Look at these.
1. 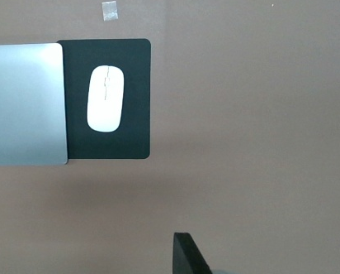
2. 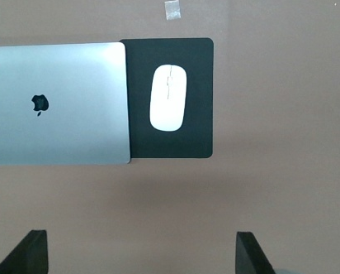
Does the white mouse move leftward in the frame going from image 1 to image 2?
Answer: No.
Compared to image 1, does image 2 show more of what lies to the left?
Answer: Yes.
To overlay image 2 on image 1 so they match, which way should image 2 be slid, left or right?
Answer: Left.
